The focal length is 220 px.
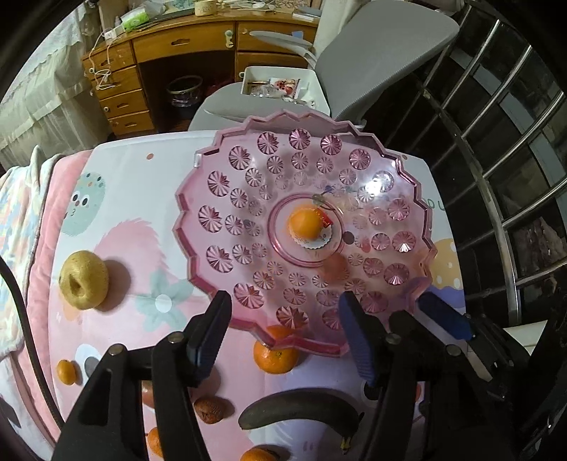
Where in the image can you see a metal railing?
(489, 197)

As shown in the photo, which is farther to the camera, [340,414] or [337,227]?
[337,227]

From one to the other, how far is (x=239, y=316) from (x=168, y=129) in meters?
1.425

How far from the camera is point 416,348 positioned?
0.065 m

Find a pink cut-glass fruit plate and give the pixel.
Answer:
(227,192)

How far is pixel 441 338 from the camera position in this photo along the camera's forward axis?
230 millimetres

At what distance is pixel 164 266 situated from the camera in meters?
0.224

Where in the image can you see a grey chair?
(372, 53)

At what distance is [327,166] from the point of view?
0.901 feet

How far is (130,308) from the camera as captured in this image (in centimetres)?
20.0

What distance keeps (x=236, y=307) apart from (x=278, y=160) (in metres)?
0.186

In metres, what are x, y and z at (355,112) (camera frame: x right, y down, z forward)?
(0.155, -0.270, 0.385)

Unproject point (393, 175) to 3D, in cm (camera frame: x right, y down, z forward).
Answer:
(14.2, -8.3, 24.5)

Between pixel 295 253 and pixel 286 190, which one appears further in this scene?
pixel 286 190

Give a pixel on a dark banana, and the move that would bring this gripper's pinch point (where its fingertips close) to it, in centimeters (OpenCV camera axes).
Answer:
(298, 408), offset (1.6, 12.8, 3.6)

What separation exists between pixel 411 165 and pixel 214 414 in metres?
0.476

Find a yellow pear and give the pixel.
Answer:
(84, 280)

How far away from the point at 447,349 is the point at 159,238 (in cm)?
28.0

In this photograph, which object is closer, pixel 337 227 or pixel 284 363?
pixel 284 363

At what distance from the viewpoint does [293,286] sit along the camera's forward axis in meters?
0.221

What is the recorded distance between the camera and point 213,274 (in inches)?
6.75

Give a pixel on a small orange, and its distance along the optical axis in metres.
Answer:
(305,223), 0.239 metres

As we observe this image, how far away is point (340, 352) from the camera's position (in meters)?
0.150
